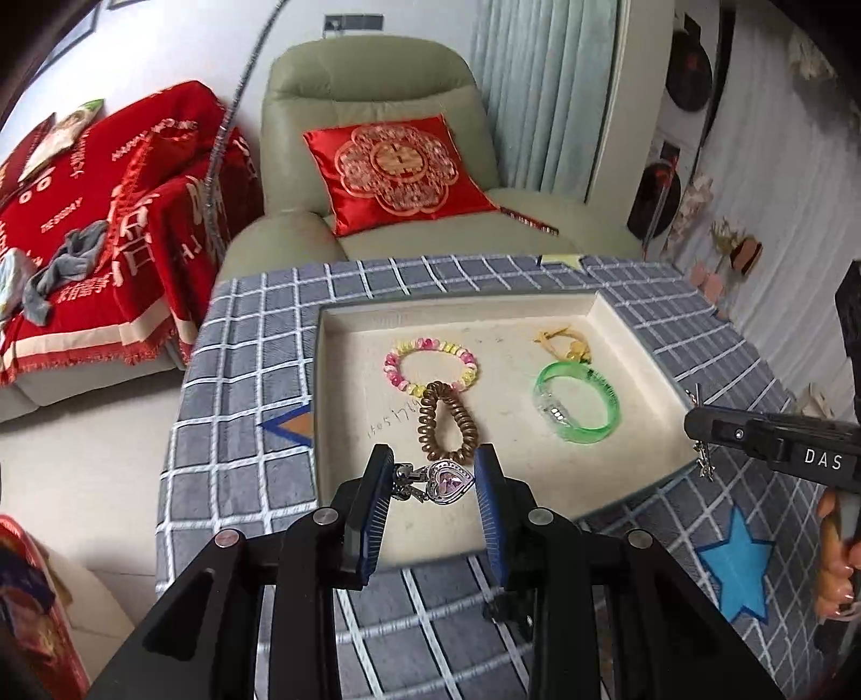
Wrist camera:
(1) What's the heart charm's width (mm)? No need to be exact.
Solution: The heart charm: about 18 mm.
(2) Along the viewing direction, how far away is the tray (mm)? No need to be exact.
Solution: The depth is 235 mm.
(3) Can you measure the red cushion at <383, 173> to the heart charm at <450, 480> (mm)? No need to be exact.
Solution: That's roughly 766 mm.
